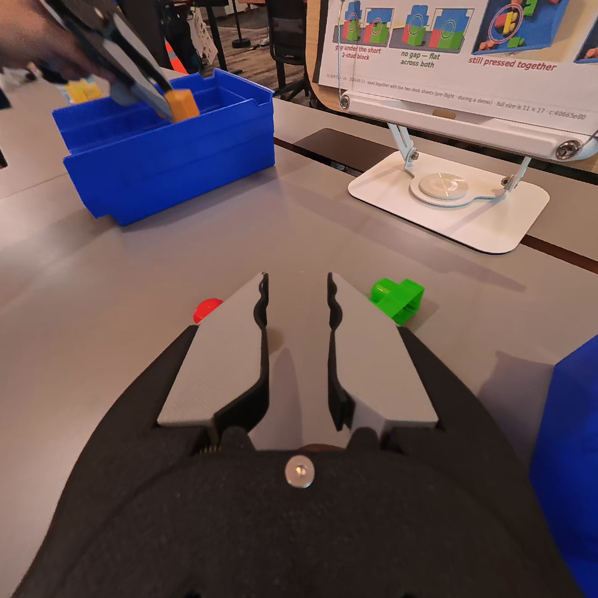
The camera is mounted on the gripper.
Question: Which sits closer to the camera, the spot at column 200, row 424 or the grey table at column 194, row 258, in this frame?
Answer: The spot at column 200, row 424

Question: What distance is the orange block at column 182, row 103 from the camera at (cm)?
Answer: 36 cm

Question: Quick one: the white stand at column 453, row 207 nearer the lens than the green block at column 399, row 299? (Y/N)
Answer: N

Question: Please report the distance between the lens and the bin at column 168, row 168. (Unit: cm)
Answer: 34 cm

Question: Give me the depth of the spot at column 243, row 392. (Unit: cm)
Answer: 7 cm

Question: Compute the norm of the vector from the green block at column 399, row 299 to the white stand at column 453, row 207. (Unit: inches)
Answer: 8 in

